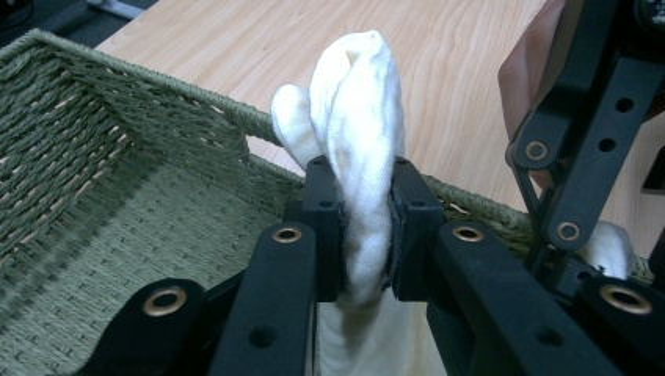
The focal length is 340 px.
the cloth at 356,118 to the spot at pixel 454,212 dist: 7.0 centimeters
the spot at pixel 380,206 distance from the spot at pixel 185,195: 23.0 centimeters
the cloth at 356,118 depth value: 9.5 centimeters
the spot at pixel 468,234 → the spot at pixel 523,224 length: 7.3 centimeters
